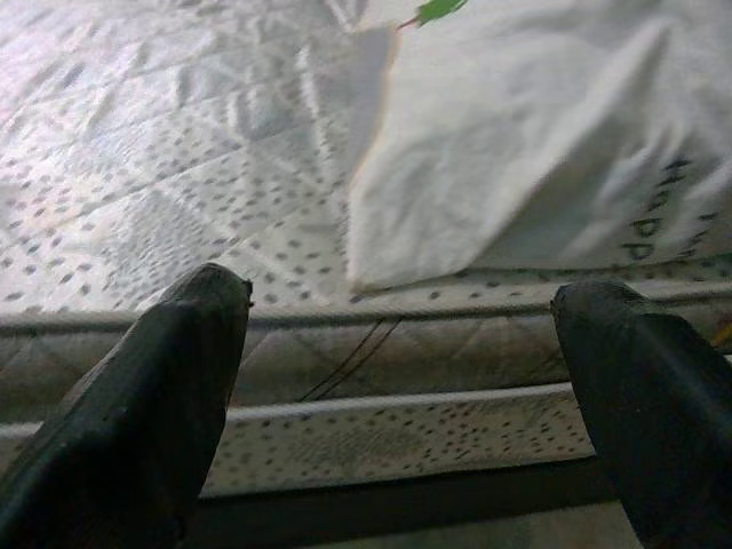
What is the distance between the camera and point [140, 130]?
Answer: 43.2 cm
Give me the direct distance from point [446, 24] to point [414, 472].
Answer: 36.3 cm
please estimate depth for point [127, 94]
Answer: 48.5 cm
Pick the nearer of point [646, 396] and point [380, 128].
Answer: Point [646, 396]
camera distance: point [414, 472] less than point [300, 109]?
Answer: Yes
What is the depth value of point [446, 24]?
Answer: 32.2 cm
